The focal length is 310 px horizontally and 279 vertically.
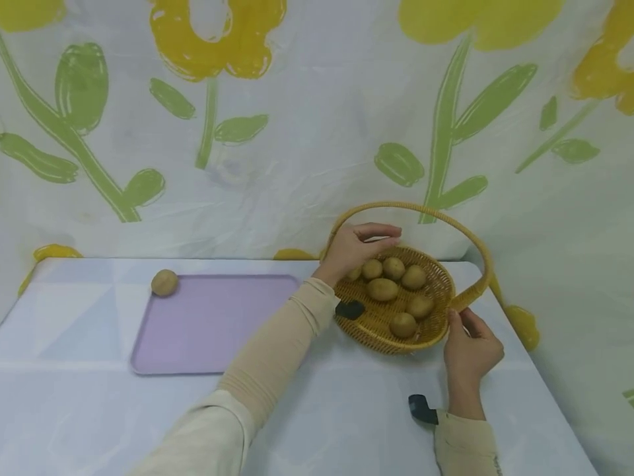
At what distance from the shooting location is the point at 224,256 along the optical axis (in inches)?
26.96

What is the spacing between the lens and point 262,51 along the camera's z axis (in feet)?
1.326

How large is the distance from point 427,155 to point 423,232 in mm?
212

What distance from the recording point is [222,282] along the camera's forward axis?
65.9cm

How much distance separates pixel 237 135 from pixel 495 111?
42.0cm

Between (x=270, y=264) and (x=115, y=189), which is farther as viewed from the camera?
(x=270, y=264)

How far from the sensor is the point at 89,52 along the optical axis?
0.380 m

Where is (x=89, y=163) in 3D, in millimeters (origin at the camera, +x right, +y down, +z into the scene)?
(-382, -140, 491)

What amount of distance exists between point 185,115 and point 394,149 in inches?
13.65

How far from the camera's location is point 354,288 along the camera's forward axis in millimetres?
665

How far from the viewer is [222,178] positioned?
54.8 centimetres

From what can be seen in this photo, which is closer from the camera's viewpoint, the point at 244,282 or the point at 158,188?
the point at 158,188

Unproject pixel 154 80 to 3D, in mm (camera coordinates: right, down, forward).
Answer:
(-231, -249, 423)

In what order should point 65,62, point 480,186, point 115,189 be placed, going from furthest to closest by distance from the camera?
point 480,186 > point 115,189 > point 65,62

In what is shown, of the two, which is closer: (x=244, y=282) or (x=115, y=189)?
(x=115, y=189)

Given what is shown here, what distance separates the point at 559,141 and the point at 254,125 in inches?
21.07

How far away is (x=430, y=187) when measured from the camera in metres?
0.614

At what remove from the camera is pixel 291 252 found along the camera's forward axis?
70.4cm

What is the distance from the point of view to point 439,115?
0.511 meters

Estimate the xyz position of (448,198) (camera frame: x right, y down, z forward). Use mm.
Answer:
(267, -89, 656)

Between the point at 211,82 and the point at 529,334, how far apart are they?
76.0cm

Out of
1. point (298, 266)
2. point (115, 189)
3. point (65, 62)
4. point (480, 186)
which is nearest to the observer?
point (65, 62)

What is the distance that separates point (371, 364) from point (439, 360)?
12.2 cm
